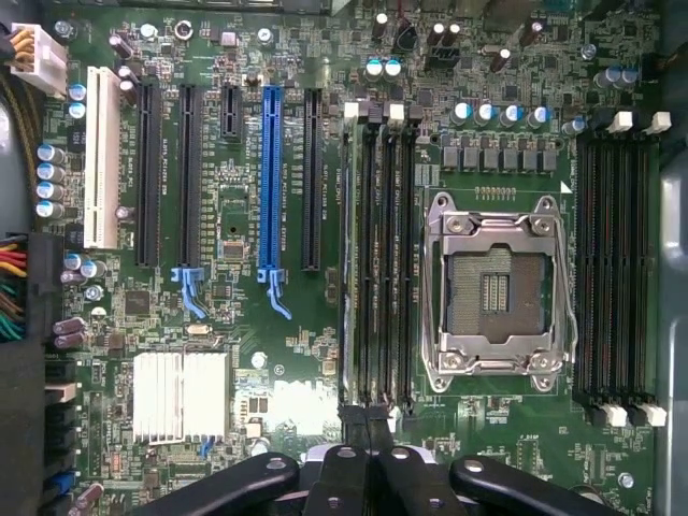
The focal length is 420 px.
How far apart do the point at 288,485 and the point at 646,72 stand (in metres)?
0.273

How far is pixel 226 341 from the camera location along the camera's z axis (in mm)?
218

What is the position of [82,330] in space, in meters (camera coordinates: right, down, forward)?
(-0.133, 0.035, 0.214)

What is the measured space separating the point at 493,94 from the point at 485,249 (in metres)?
0.085

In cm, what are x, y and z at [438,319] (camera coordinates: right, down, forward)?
(5.0, 3.0, 22.2)

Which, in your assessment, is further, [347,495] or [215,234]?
[215,234]

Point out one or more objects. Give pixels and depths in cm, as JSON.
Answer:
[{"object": "green motherboard", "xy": [270, 356], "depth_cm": 21.9}]

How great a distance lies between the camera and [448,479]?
0.098m

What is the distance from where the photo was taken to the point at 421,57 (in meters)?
0.224

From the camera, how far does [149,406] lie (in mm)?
206

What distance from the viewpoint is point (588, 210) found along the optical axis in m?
0.225

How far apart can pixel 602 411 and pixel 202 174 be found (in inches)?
9.37

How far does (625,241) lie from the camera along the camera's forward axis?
0.226m

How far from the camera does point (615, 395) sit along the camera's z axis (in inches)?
8.75

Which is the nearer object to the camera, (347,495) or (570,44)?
(347,495)

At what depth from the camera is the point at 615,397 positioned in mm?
217

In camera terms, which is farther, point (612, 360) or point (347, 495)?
point (612, 360)

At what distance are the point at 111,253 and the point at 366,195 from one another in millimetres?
134
